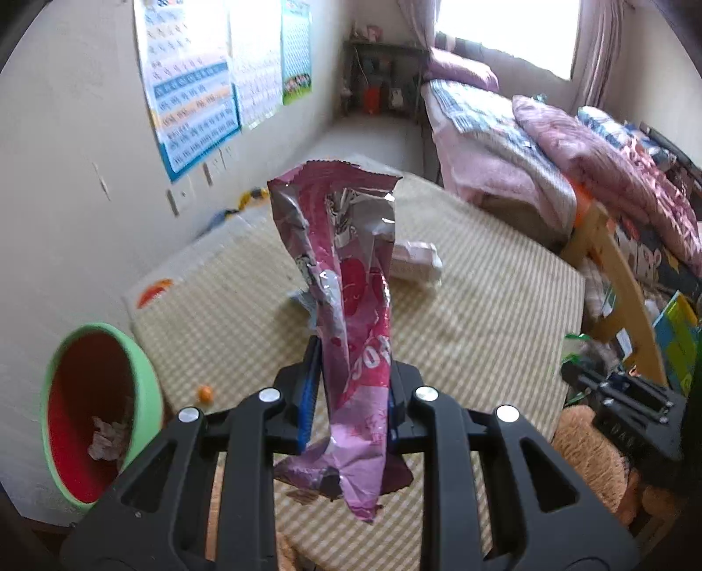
Find the real distance, not the image one, between the surface at <425, 182> and the surface at <290, 505>. (in meters) Roughly is fine.
0.53 m.

Which object, the surface at <355, 325> or the surface at <161, 380>, has more distance to the camera?
The surface at <161, 380>.

how far the surface at <492, 68> from the surface at <358, 359>
(in meters) Roughly is fine.
2.89 m.

